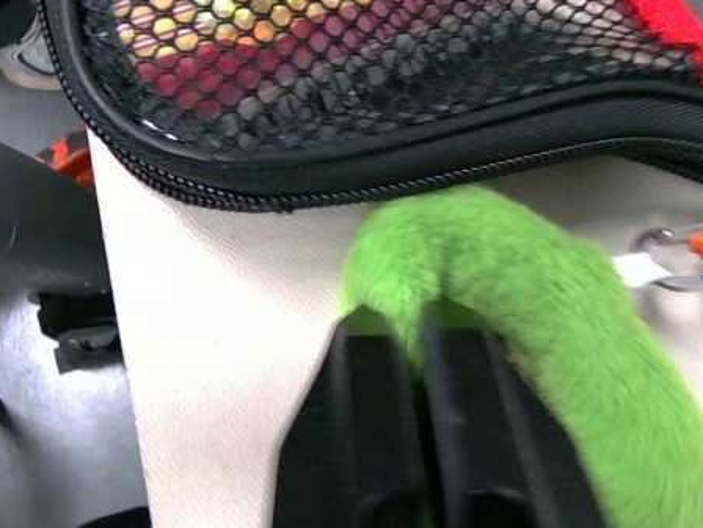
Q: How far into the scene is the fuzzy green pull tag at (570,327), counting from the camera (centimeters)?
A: 9.4 cm from the camera.
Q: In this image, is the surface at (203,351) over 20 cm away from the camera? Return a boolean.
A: False
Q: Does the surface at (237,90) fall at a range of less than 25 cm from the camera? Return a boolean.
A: True
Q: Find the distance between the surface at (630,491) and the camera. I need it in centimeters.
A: The surface at (630,491) sits about 9.2 cm away.
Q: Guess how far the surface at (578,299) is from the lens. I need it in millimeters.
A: 94 mm from the camera.
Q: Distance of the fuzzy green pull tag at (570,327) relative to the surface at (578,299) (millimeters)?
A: It's about 5 mm.
